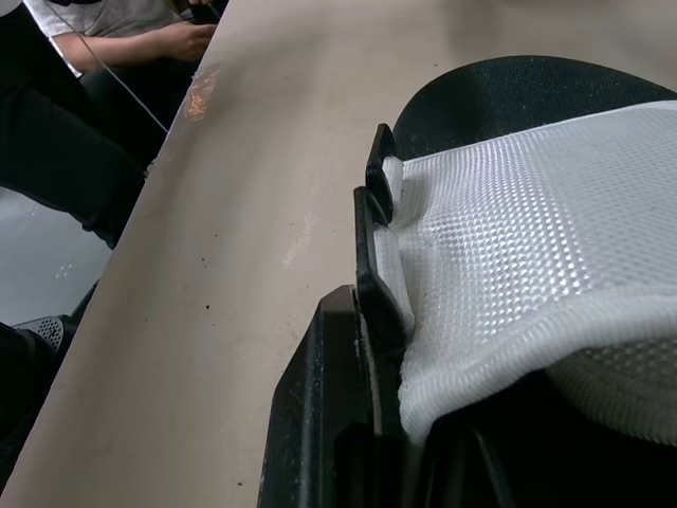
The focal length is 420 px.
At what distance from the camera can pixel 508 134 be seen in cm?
12.0

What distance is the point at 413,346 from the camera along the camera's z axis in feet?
0.215

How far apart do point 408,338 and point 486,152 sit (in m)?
0.061

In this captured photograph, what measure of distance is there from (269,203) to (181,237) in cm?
5.2

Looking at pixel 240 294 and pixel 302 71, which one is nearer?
pixel 240 294

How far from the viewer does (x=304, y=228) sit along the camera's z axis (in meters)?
0.199

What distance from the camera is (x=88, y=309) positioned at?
213mm

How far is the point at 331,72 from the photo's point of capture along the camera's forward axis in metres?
0.262

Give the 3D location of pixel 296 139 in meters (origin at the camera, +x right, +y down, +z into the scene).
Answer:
(-0.024, -0.069, 0.237)

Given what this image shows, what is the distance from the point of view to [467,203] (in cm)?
8.9

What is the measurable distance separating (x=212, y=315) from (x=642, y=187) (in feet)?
0.533

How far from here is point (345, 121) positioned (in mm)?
231

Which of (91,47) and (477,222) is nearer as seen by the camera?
(477,222)

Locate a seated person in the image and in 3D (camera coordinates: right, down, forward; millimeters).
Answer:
(105,42), at (-510, -473, 889)

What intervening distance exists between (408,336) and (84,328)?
19.8 centimetres

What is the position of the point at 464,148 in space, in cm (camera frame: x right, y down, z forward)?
(3.4, -3.0, 11.1)

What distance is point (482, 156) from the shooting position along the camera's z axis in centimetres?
10.4

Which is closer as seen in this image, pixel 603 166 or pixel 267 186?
pixel 603 166
